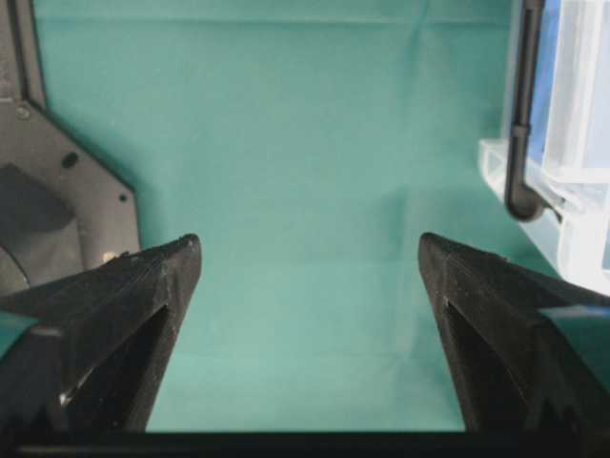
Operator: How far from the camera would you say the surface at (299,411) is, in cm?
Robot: Depth: 48.6cm.
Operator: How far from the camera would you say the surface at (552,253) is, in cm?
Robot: Depth: 28.0cm.
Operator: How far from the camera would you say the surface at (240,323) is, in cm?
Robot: Depth: 45.4cm.
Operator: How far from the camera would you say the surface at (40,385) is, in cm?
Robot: Depth: 8.9cm.
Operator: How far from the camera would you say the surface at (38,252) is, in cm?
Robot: Depth: 38.5cm.
